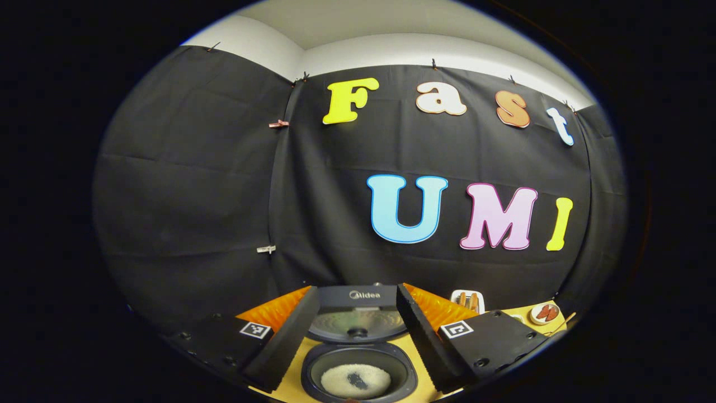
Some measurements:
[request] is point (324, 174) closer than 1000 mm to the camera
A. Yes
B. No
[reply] A
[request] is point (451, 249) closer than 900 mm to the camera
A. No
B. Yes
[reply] B
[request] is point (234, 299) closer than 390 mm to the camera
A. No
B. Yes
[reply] A
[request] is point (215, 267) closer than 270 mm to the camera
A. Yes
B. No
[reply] B
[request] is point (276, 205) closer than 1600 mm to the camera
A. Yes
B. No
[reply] A
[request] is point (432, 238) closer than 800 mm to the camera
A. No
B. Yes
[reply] B
